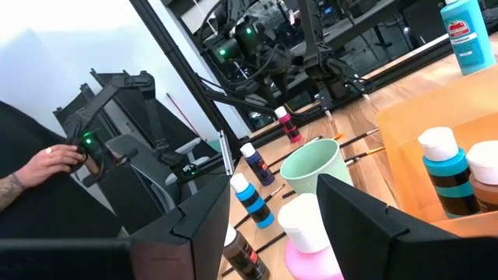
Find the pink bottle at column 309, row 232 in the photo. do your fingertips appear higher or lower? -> Higher
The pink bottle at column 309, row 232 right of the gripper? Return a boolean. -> True
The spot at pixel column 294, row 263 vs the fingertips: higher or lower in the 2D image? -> Lower
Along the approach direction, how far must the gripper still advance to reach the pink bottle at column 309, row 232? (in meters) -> Roughly 0.014 m
